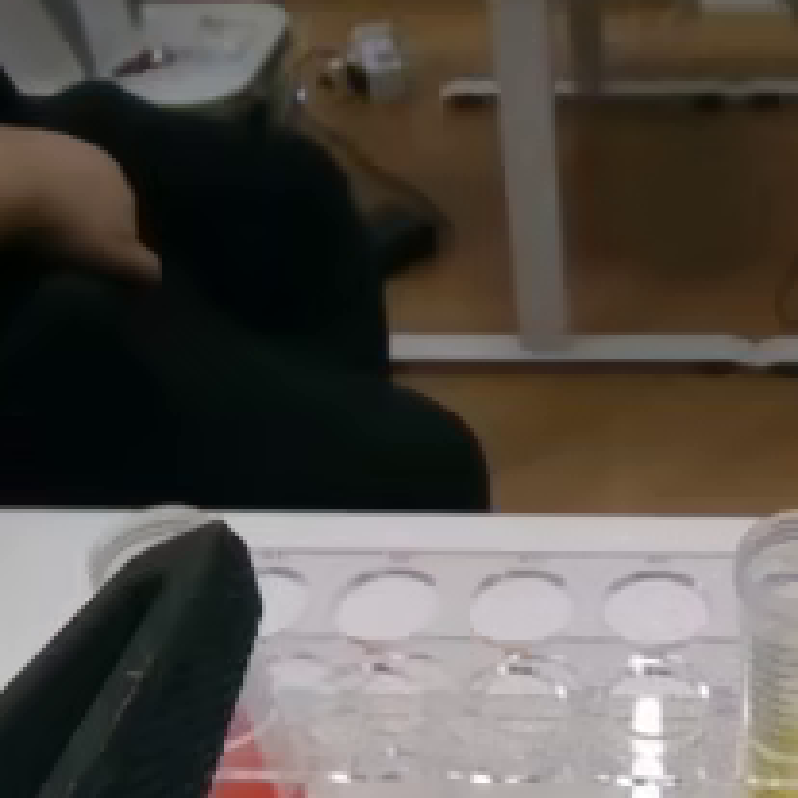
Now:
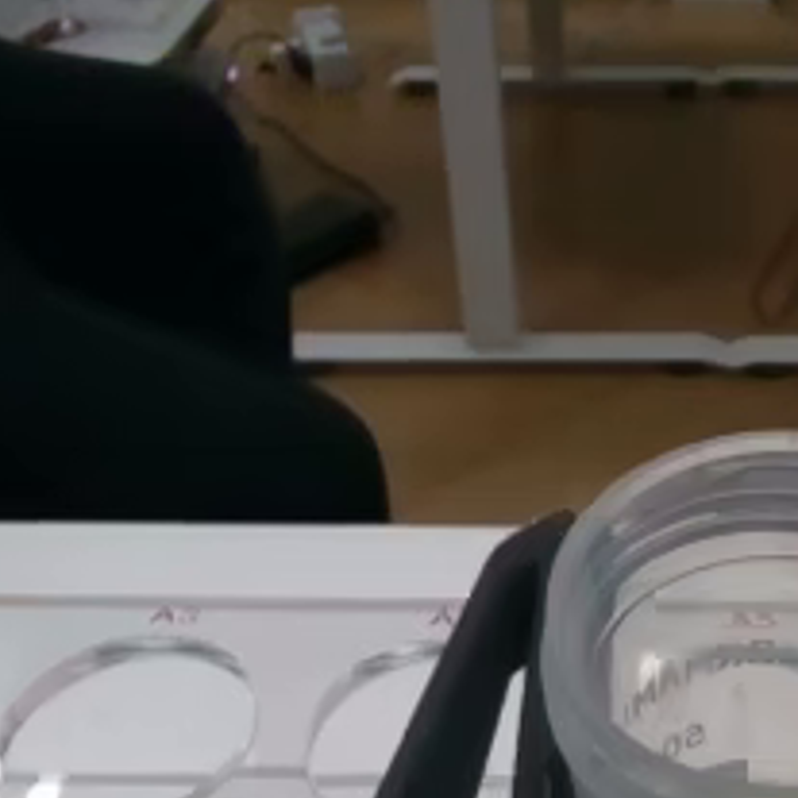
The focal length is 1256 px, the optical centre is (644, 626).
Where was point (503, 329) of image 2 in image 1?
[554, 332]
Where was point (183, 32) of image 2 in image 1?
[261, 61]
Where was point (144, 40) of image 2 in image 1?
[228, 70]
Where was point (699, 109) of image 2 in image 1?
[728, 121]
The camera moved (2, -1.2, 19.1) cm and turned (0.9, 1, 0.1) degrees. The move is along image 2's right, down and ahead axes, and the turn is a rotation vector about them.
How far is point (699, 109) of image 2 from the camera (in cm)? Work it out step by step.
In image 1: (728, 121)
Lens distortion: small
With the camera's turn undone = (728, 121) rotated by (-0.9, -1, -0.1) degrees = (705, 144)
Parallax in y = 144 − 109 = 35 px
Pixels from centre = 144 − 626 = -482 px
Depth = (focal length × move down − pixels from centre × move ahead) ÷ parallax = (1256 × (-1.2) − (-482) × 19.1) ÷ 35 = (-1507.2 − (-9206.2)) ÷ 35 = 7699 ÷ 35 = 220.0 cm
